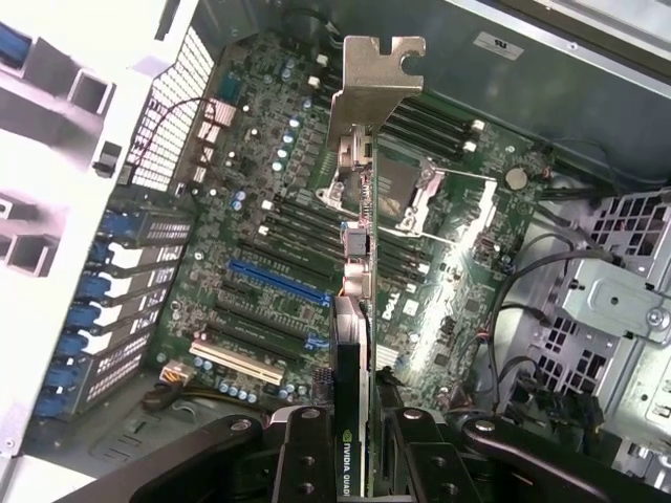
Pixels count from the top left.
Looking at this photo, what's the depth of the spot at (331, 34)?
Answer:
roughly 33 cm
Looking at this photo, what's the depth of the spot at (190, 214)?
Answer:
roughly 36 cm
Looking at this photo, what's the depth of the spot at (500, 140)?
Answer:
roughly 38 cm
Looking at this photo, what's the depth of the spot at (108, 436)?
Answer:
roughly 27 cm
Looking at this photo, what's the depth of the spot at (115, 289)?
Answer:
roughly 27 cm
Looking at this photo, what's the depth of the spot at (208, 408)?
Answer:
roughly 36 cm
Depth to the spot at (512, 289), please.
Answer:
roughly 39 cm
